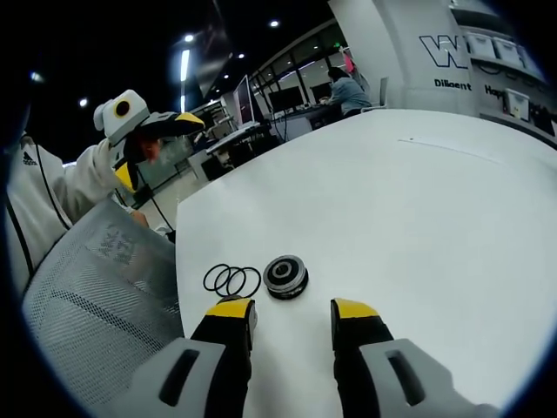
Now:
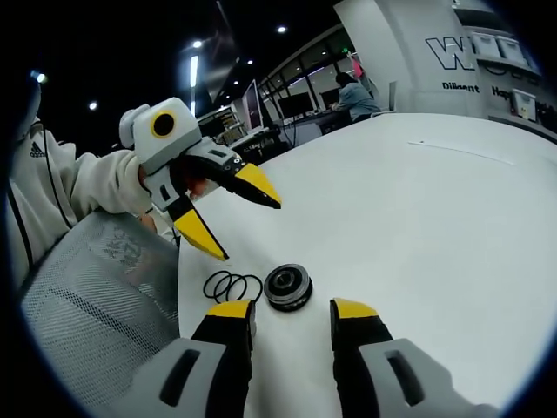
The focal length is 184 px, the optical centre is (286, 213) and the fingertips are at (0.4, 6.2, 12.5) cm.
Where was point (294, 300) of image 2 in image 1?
[292, 289]
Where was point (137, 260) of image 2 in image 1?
[131, 258]
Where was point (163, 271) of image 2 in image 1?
[158, 266]
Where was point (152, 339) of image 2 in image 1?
[155, 334]
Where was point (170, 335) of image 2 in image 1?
[171, 329]
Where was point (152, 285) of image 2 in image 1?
[149, 281]
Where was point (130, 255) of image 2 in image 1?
[124, 253]
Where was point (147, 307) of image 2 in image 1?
[147, 304]
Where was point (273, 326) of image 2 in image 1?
[272, 314]
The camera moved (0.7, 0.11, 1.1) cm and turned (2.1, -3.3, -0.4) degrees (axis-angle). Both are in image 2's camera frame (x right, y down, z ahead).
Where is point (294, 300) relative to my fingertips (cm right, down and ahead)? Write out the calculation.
Match in image 1: (292, 289)
Lens distortion: small
Without the rotation = (292, 289) rotated by (-2.1, 3.3, 0.4) degrees = (302, 297)
Shift in x = 302 − 294 = 8 px, too small to triangulate
Depth ≈ 13.7 cm
Right of the camera ≈ 0.7 cm
Down from the camera ≈ 7.0 cm
Offset = (right, down, depth) − fingertips = (0.7, 7.0, 13.7) − (0.4, 6.2, 12.5) = (0.3, 0.8, 1.2) cm
Between the fingers? maybe
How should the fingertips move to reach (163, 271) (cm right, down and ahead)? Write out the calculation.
Match in image 1: (158, 266)
Lens distortion: too large to triangulate
Depth ≈ 25.8 cm
Right of the camera ≈ -21.6 cm
Down from the camera ≈ 10.1 cm
Offset = (right, down, depth) − fingertips = (-21.6, 10.1, 25.8) − (0.4, 6.2, 12.5) = (-22.0, 3.9, 13.3) cm
Between the fingers? no
